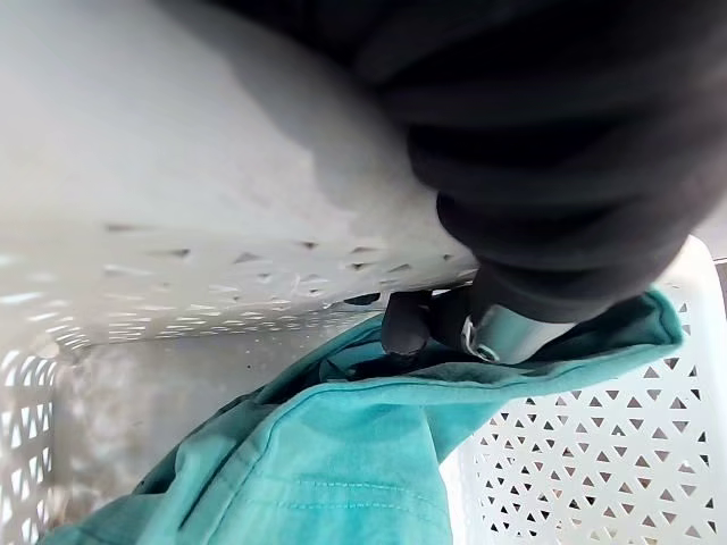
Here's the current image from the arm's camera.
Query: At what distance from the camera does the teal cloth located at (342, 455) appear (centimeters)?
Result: It's about 12.7 cm away.
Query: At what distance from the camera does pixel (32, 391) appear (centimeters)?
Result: It's about 15.7 cm away.
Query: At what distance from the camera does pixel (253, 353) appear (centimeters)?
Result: It's about 23.2 cm away.
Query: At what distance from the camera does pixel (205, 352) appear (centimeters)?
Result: It's about 22.0 cm away.
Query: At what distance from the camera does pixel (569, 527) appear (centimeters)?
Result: It's about 22.1 cm away.
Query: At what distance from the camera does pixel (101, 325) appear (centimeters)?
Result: It's about 14.4 cm away.
